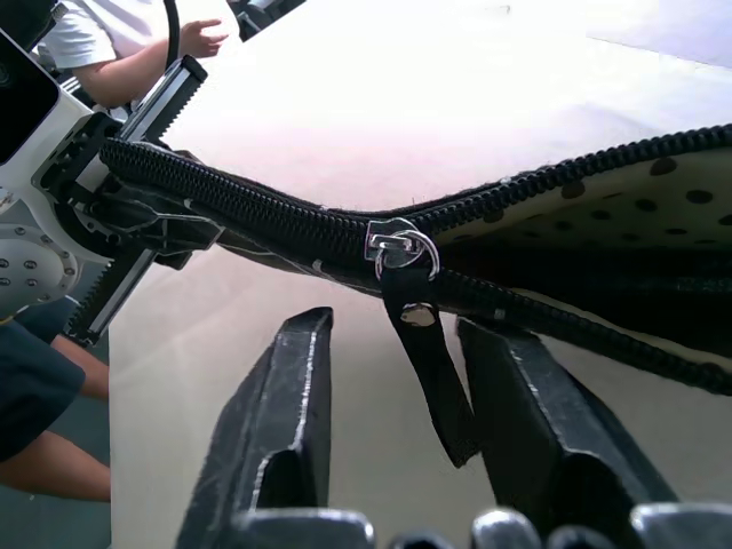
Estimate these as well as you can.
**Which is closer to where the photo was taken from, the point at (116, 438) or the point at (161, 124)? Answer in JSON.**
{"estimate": "point at (161, 124)"}

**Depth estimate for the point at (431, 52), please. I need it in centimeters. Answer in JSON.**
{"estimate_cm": 36.5}

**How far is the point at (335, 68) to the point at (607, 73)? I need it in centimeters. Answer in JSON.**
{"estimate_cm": 25.3}

